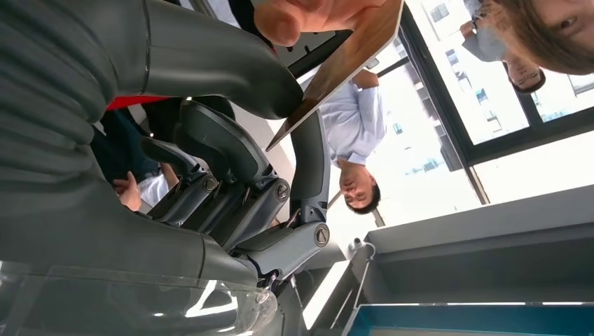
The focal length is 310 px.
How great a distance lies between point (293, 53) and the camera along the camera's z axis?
1.284 m
